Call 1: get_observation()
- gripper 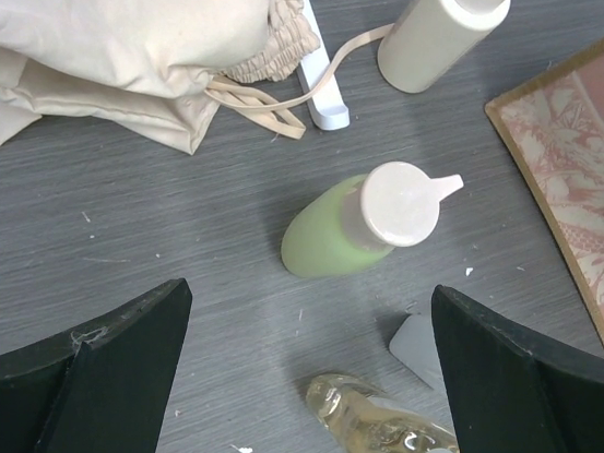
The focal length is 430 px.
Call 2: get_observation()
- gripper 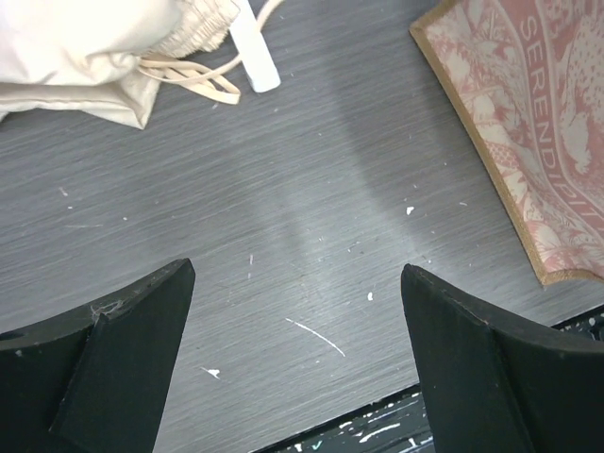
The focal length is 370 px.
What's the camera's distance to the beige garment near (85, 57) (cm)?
approx. 29.5 centimeters
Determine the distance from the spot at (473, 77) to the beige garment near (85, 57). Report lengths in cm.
approx. 37.8 centimeters
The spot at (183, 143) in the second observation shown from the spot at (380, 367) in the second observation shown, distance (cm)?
approx. 32.8 centimeters
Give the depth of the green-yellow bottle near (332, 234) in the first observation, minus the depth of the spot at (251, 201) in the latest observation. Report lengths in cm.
-12.1 centimeters
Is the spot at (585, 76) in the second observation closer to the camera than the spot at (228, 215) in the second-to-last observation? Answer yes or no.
yes
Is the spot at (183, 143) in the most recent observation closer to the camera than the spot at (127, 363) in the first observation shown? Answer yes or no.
no
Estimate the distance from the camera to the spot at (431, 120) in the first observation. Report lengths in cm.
approx. 45.7 centimeters
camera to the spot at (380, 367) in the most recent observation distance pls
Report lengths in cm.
approx. 41.8 centimeters
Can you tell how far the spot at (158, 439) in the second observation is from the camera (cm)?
approx. 39.3 centimeters
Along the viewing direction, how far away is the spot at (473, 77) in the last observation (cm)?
approx. 40.1 centimeters
